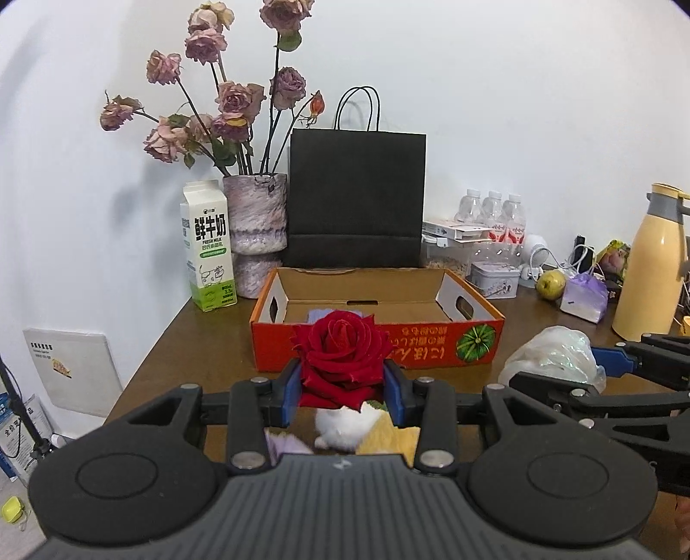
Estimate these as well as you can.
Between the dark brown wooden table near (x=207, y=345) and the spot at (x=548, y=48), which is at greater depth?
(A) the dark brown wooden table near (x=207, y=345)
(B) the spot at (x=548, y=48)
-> (B)
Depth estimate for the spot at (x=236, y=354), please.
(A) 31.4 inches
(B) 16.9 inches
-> (B)
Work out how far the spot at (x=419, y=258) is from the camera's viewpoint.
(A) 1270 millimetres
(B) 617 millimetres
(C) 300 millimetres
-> (B)
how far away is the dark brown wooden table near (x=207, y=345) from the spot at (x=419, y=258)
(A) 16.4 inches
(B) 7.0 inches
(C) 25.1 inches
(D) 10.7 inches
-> (A)
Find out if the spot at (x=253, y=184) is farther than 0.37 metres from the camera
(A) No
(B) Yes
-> (B)
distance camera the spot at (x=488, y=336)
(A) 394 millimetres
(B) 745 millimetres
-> (A)
